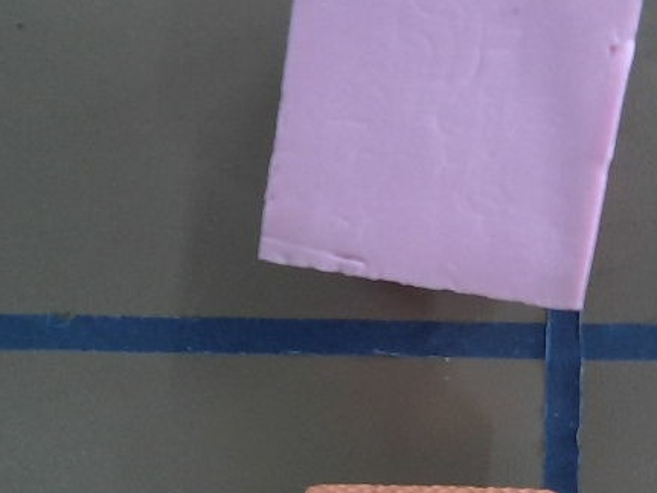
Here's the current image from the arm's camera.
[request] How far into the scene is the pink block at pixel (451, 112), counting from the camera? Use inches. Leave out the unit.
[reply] 4.9
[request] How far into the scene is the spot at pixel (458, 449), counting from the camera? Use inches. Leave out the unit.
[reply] 7.3
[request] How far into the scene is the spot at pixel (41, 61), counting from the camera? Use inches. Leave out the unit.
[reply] 7.5
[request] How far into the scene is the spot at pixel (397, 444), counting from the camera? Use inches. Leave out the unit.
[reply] 7.4
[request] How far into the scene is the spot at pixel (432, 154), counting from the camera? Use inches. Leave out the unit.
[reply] 5.0
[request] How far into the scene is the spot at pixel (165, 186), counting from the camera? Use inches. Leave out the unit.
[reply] 7.5
